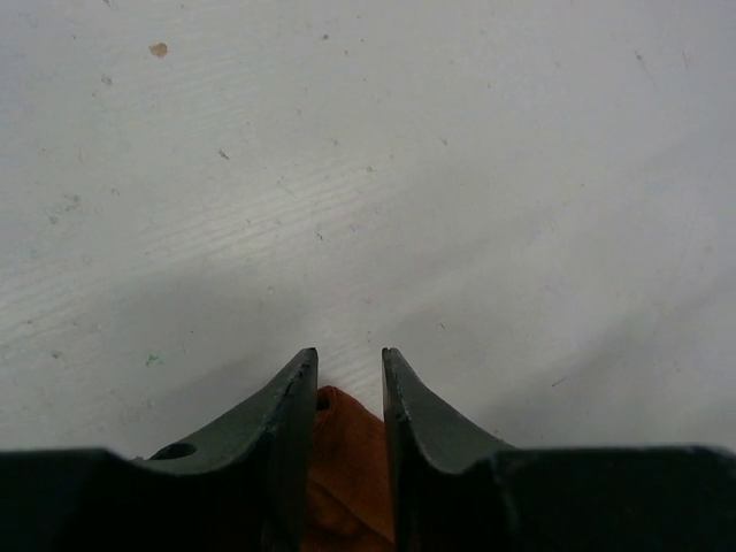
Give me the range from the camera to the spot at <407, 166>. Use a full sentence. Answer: The distance between the lens and the spot at <407, 166> is 21.9 centimeters.
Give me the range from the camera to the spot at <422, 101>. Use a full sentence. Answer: The distance between the lens and the spot at <422, 101> is 22.2 centimeters.
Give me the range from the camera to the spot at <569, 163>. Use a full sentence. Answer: The distance between the lens and the spot at <569, 163> is 25.6 centimeters.
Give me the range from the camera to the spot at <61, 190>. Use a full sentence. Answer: The distance between the lens and the spot at <61, 190> is 16.8 centimeters.
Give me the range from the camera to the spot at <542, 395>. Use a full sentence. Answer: The distance between the lens and the spot at <542, 395> is 24.9 centimeters.
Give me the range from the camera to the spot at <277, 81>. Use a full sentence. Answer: The distance between the lens and the spot at <277, 81> is 19.6 centimeters.
